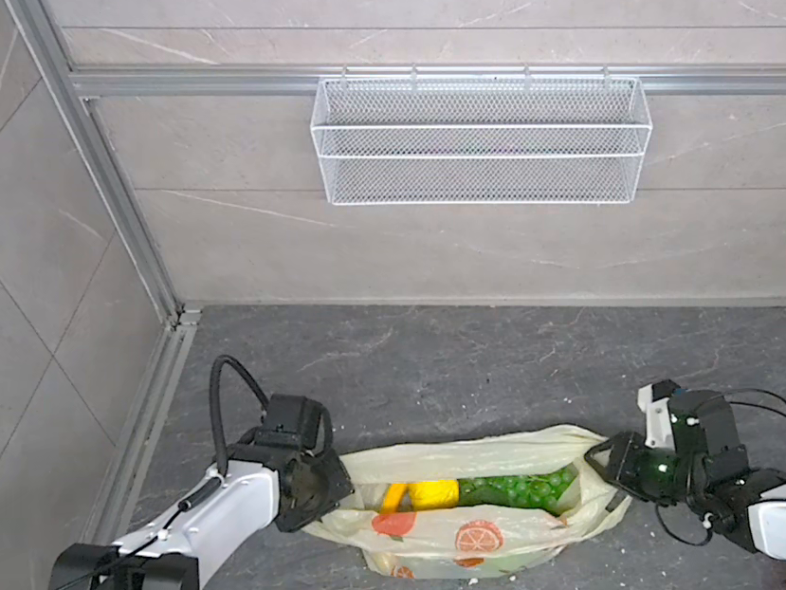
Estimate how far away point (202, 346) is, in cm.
118.1
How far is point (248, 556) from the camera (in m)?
0.940
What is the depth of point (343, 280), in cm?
123.5
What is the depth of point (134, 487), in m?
1.023
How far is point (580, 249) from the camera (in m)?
1.180
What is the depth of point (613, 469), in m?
0.806
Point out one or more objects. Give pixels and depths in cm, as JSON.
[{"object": "white wire mesh basket", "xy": [531, 148], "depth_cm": 90.2}]
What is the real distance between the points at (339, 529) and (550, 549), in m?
0.267
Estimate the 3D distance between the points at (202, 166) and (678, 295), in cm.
83.2
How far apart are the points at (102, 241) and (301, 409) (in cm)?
54.7
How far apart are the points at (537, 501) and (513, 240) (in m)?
0.452
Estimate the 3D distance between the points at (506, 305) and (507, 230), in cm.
14.7
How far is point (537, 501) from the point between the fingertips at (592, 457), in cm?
10.6
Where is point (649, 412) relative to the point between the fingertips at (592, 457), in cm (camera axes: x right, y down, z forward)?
6.0, -6.4, -6.1
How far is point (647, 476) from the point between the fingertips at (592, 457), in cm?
12.1
